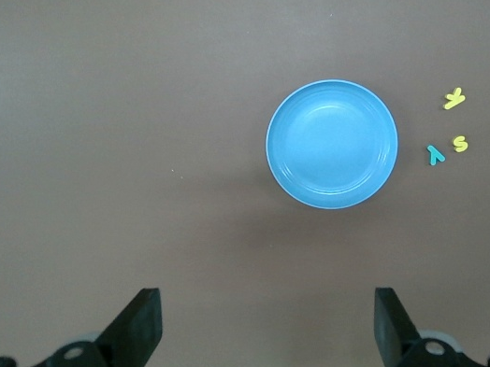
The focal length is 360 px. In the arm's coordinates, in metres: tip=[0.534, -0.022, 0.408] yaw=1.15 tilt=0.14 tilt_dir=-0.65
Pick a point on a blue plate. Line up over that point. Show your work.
Blue plate: pixel (331, 138)
Spot straight below the gripper: (293, 140)
Offset right in the picture ≈ 0.059 m
Offset up in the picture ≈ 0.002 m
Picture right, in the arm's axes = (cos(yaw), sin(yaw)) = (cos(1.15), sin(1.15)) = (0.408, 0.913)
Picture up, in the arm's axes = (-sin(yaw), cos(yaw)) = (-0.913, 0.408)
Move = offset right × picture right + offset up × picture up = 0.059 × (0.408, 0.913) + 0.002 × (-0.913, 0.408) = (0.022, 0.055) m
Goal = tip + move = (0.534, -0.022) + (0.022, 0.055) = (0.556, 0.033) m
Length of the move = √(0.022² + 0.055²) = 0.059 m
Lined up to begin with (within 0.02 m)? 0.059 ≥ 0.02, so no
